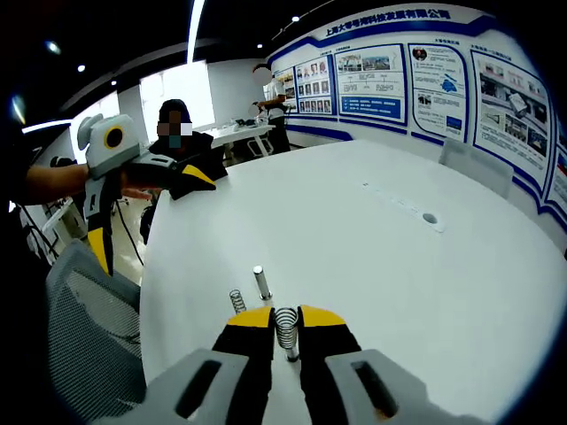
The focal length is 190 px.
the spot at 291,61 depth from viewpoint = 111.1 inches.
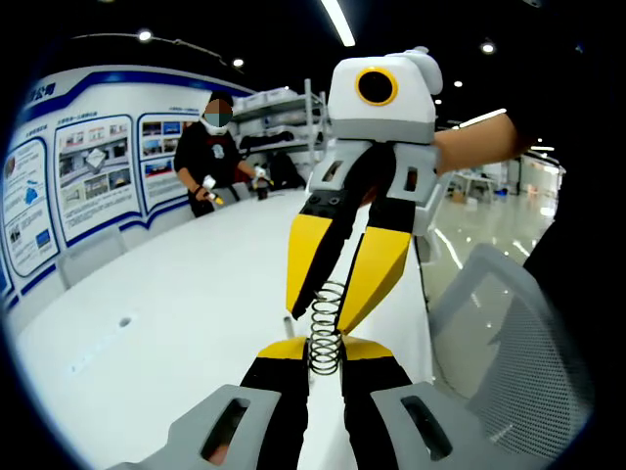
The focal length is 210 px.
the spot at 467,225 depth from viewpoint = 96.1 inches.
